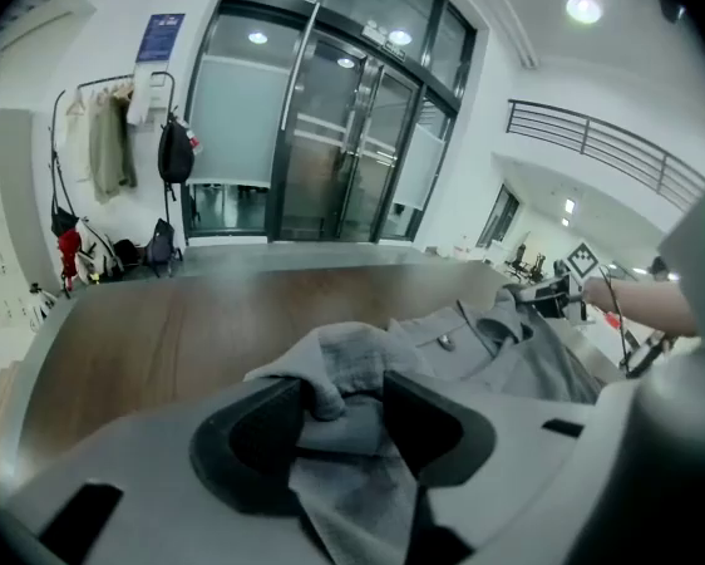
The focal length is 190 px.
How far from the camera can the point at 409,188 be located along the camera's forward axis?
281.7 cm

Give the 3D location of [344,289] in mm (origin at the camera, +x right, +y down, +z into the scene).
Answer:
(-13, 12, 313)

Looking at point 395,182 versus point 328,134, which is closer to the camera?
point 328,134

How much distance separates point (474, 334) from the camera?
289mm

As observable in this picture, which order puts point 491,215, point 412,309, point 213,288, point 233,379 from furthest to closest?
1. point 491,215
2. point 412,309
3. point 213,288
4. point 233,379

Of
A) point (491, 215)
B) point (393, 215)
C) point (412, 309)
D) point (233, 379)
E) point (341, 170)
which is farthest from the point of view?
point (491, 215)

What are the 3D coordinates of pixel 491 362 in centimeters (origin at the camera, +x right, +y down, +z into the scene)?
(20.7, 11.9, 23.8)

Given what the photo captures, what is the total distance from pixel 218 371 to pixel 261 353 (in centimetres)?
4.5

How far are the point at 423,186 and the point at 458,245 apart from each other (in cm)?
151.1

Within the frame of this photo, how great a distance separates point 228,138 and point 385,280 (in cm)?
207.4

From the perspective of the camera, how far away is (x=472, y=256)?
4567mm

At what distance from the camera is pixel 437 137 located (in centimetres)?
250.5

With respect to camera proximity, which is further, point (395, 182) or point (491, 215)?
point (491, 215)

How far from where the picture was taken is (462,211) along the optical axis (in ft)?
10.895

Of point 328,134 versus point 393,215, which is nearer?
point 328,134

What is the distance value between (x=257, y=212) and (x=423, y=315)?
2.207 m

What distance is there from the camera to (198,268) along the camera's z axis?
1.404m

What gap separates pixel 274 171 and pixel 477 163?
3423 mm

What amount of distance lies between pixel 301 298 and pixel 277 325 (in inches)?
2.45

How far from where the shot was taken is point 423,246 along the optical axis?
3337 millimetres

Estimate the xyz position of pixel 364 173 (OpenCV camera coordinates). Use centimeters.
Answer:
(16.4, -141.7, 227.4)

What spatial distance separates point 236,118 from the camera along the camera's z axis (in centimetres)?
126.0

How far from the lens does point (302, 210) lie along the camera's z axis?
2177 millimetres
